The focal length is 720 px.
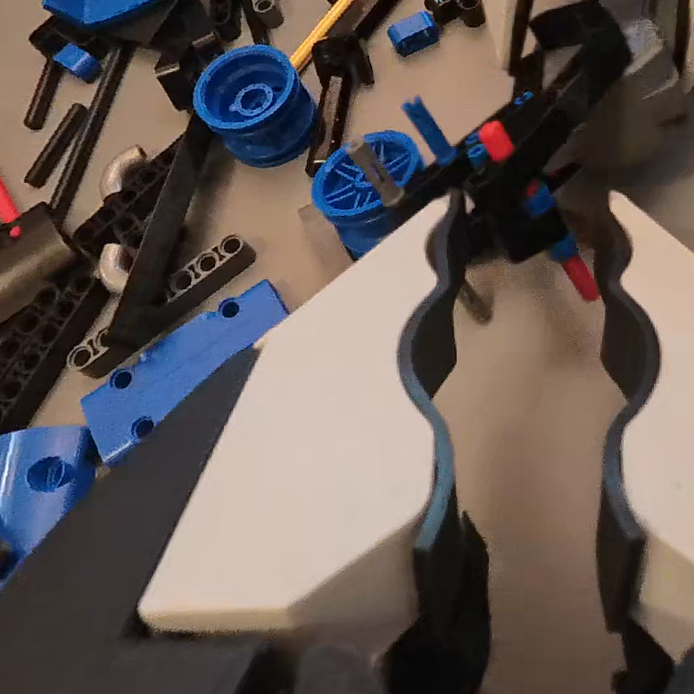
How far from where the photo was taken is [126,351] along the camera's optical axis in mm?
219

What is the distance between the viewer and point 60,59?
0.871 ft

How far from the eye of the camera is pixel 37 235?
0.231 m

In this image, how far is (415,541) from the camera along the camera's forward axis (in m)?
0.072

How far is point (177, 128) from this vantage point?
0.247 meters

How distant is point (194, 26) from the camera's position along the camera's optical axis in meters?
0.252

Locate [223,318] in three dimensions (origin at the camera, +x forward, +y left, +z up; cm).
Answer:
(20.6, 3.0, 0.9)

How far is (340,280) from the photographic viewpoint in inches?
4.31

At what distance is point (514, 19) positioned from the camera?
0.166m

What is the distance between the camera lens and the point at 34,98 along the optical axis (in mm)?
267
